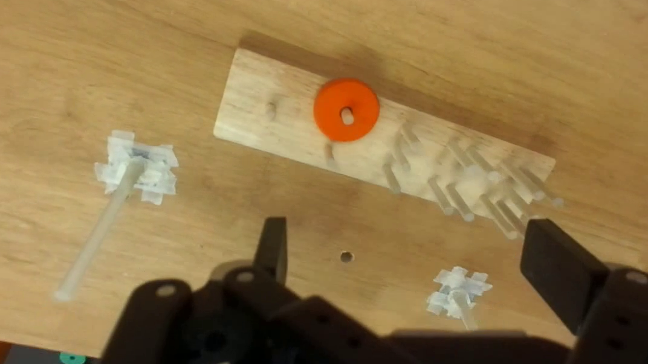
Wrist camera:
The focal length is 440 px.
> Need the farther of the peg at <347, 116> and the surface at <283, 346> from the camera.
the peg at <347, 116>
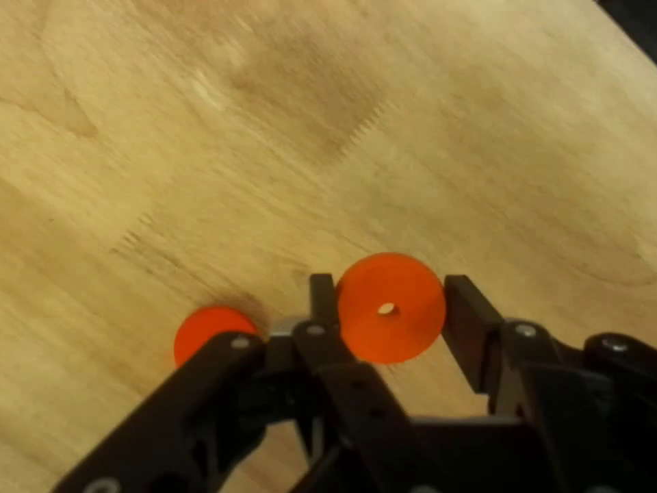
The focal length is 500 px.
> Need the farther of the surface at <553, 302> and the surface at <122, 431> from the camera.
the surface at <553, 302>
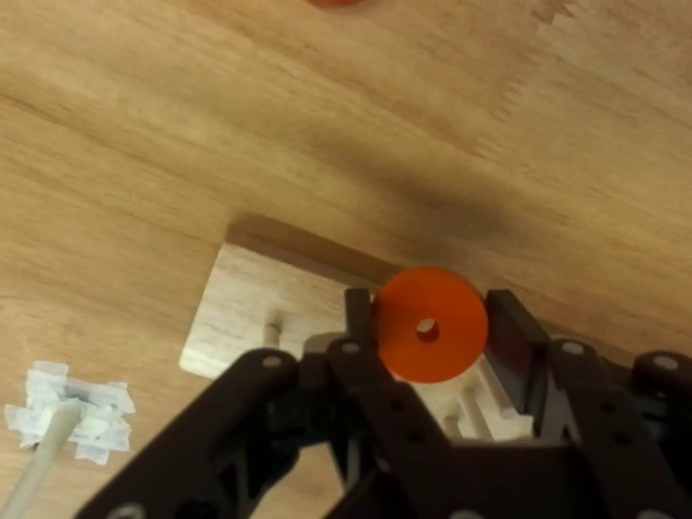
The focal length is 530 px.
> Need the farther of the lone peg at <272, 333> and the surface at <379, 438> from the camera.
the lone peg at <272, 333>
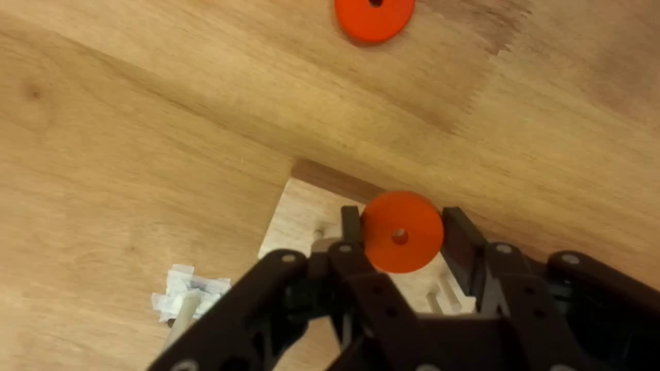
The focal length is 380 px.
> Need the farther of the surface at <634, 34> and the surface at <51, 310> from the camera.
the surface at <51, 310>
